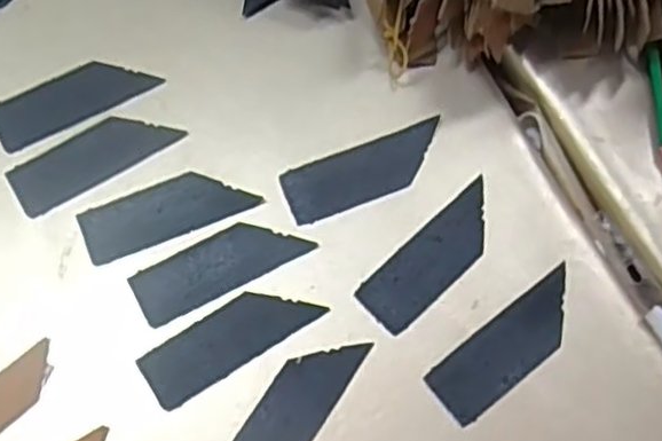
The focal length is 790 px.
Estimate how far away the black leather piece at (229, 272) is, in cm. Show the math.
Endpoints: (148, 322), (311, 241)
Actual size ≈ 6.8 cm
Size in pixels = sqrt((311 - 148)^2 + (322 - 241)^2) = 182 px
Distance from the camera = focal length * actual size / size in pixels = 790 * 6.8 / 182 = 29.5 cm
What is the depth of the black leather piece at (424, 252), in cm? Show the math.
Endpoints: (357, 300), (482, 182)
Actual size ≈ 6.4 cm
Size in pixels = sqrt((482 - 357)^2 + (300 - 182)^2) = 172 px
Distance from the camera = focal length * actual size / size in pixels = 790 * 6.4 / 172 = 29.4 cm
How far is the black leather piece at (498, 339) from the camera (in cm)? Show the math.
Endpoints: (425, 382), (564, 265)
Actual size ≈ 6.5 cm
Size in pixels = sqrt((564 - 425)^2 + (382 - 265)^2) = 182 px
Distance from the camera = focal length * actual size / size in pixels = 790 * 6.5 / 182 = 28.2 cm
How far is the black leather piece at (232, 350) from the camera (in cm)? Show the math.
Endpoints: (162, 408), (323, 307)
Actual size ≈ 6.8 cm
Size in pixels = sqrt((323 - 162)^2 + (408 - 307)^2) = 190 px
Distance from the camera = focal length * actual size / size in pixels = 790 * 6.8 / 190 = 28.3 cm
